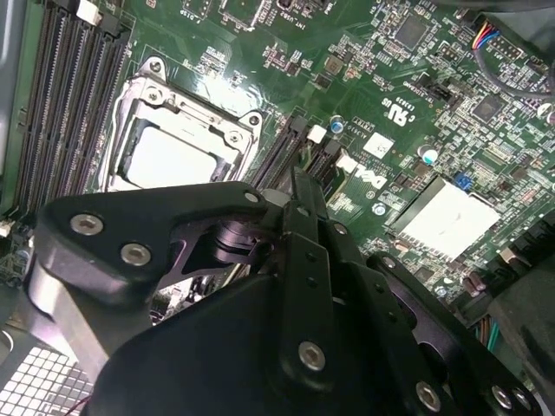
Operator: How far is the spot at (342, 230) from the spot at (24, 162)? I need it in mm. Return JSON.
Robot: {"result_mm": 192}
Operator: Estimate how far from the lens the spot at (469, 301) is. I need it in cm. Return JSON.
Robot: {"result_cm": 24.0}
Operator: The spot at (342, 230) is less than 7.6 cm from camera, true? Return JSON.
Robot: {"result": false}
